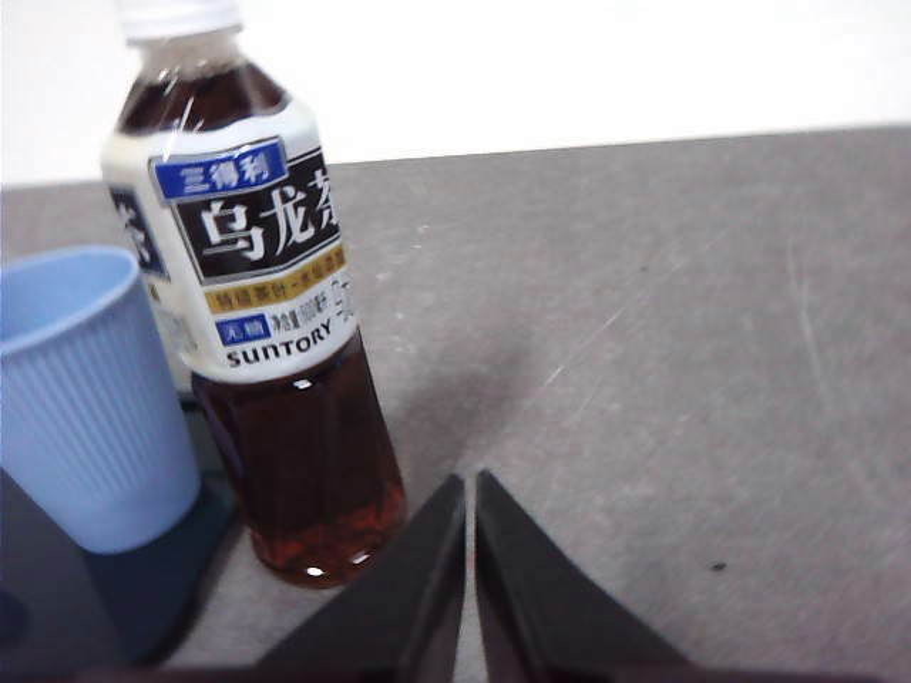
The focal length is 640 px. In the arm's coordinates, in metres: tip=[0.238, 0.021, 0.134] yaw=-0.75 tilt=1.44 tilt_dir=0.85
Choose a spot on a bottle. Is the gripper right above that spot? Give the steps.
Bottle: at (214, 167)
Where the gripper would land: below the image
Gap right in the image ≈ -0.056 m
Gap up in the image ≈ 0.071 m
Image right, in the arm's axes = (cos(yaw), sin(yaw)) = (cos(-0.75), sin(-0.75)) = (0.732, -0.682)
Image up, in the arm's axes = (-sin(yaw), cos(yaw)) = (0.682, 0.732)
Move = gap right × image right + gap up × image up = -0.056 × (0.732, -0.682) + 0.071 × (0.682, 0.732) = (0.007, 0.090) m
Goal = tip + move = (0.238, 0.021) + (0.007, 0.090) = (0.245, 0.111) m
Distance to move = √(0.007² + 0.090²) = 0.090 m
Lined up (within 0.02 m)? 0.090 ≥ 0.02, so no
